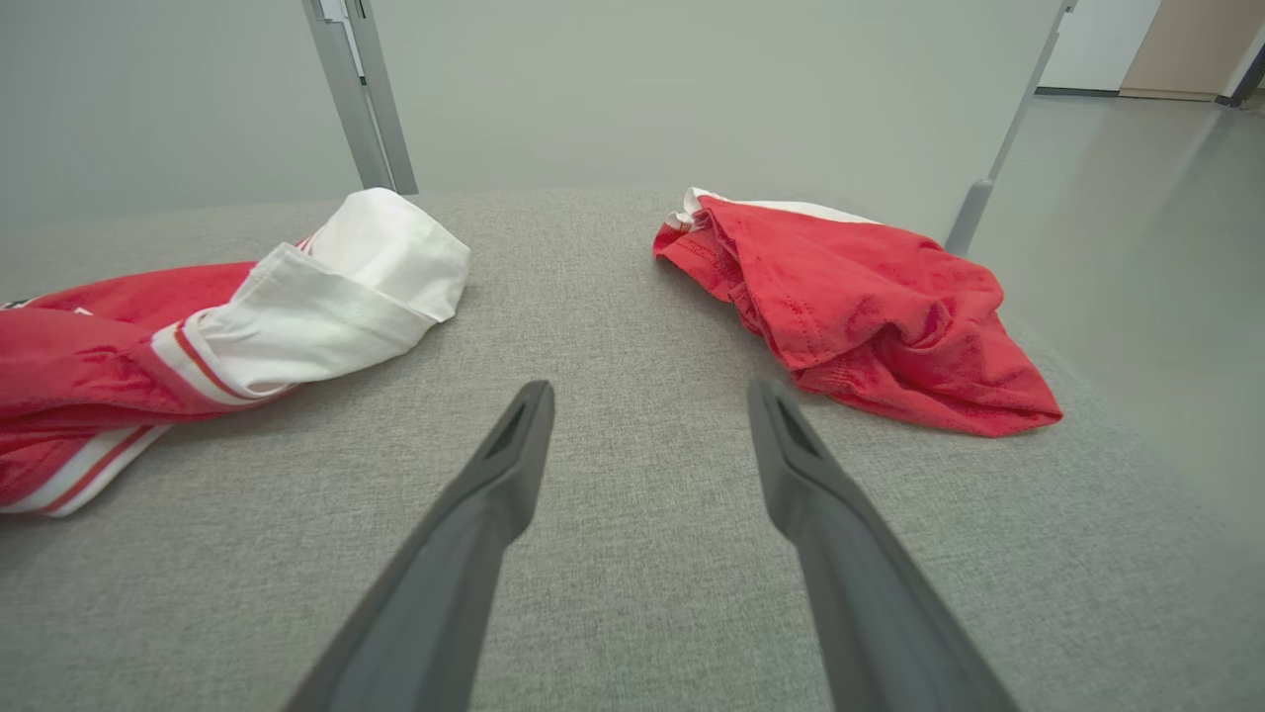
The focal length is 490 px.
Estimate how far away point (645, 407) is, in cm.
21.9
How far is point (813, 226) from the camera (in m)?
0.286
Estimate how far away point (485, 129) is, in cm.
68.7
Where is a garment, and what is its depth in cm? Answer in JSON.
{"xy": [867, 308], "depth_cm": 19.6}
